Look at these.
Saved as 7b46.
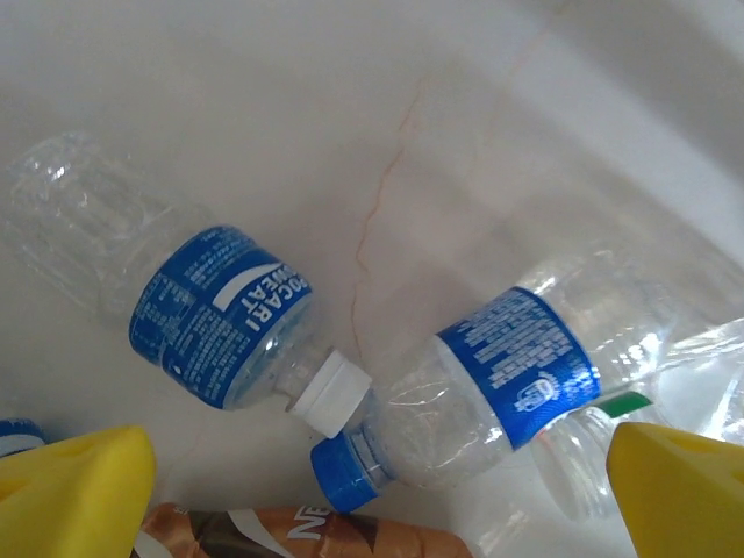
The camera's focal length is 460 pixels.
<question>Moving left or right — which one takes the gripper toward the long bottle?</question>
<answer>Left</answer>
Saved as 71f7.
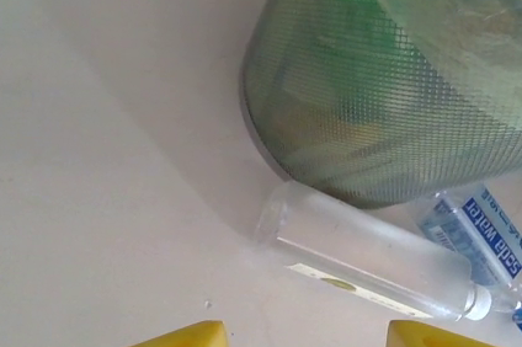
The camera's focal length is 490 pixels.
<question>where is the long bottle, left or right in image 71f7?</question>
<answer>Right</answer>
